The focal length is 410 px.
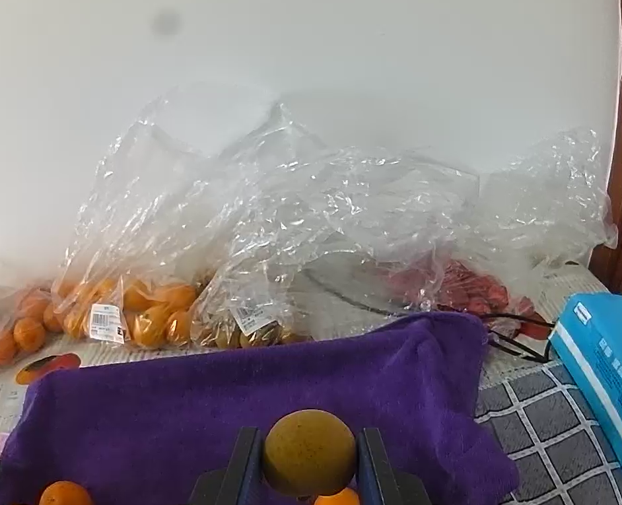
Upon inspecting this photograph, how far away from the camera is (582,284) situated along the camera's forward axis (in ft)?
1.379

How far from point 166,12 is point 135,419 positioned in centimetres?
38.0

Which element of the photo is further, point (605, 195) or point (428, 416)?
point (605, 195)

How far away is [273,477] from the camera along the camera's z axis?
0.098 metres

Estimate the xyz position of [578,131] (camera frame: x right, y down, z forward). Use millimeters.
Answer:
(277, -144, 352)

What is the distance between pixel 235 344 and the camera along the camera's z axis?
352 mm

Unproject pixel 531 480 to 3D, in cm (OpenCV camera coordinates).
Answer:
(15.4, 14.7, 21.7)

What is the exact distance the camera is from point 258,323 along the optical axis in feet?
1.140

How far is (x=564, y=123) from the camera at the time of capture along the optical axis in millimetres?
415

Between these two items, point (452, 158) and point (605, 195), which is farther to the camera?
point (452, 158)

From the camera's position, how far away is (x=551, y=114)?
16.16 inches

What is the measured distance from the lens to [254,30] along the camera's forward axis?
0.360 m

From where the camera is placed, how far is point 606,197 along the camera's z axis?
0.333 m

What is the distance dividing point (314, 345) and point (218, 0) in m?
0.341

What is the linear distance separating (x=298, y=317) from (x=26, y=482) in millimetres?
264

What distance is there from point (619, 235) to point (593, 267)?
69 mm

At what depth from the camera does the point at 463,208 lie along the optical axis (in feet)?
0.894

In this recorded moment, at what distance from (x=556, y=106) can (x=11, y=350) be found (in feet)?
2.278

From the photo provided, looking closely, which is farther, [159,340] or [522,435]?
[159,340]

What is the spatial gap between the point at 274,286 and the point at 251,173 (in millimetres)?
113

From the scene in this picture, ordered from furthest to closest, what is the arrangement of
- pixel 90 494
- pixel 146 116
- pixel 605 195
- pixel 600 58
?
pixel 600 58
pixel 605 195
pixel 146 116
pixel 90 494

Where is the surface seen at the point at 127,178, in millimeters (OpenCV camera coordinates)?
(-166, -74, 344)

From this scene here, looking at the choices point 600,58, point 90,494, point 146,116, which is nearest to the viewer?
point 90,494
